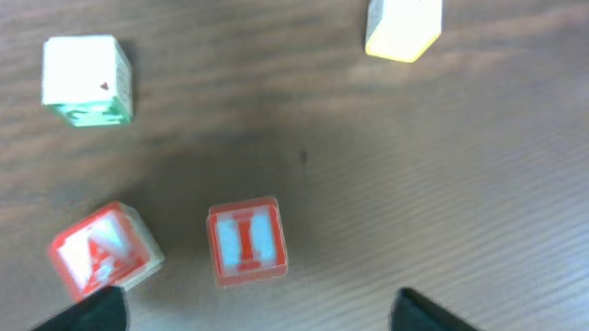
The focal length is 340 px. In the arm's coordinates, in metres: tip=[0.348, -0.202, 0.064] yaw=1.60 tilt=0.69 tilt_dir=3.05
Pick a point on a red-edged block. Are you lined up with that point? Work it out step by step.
Red-edged block: at (249, 259)
Spot straight below the gripper: (239, 287)
Offset right in the image: about 0.002 m
Offset up in the image: about 0.014 m
Image right, in the arm's axes = (cos(yaw), sin(yaw)) = (cos(1.60), sin(1.60)) = (-0.029, 1.000)
Image up, in the arm's axes = (-sin(yaw), cos(yaw)) = (-1.000, -0.029)
Move = offset right * image right + offset up * image up = 0.002 * (-0.029, 1.000) + 0.014 * (-1.000, -0.029) = (-0.014, 0.002) m
Goal = tip + move = (0.348, -0.202) + (-0.014, 0.002) = (0.334, -0.200) m
Length of the move = sqrt((-0.014)^2 + 0.002^2) = 0.014 m
Lined up (within 0.02 m)? 0.014 < 0.02, so yes
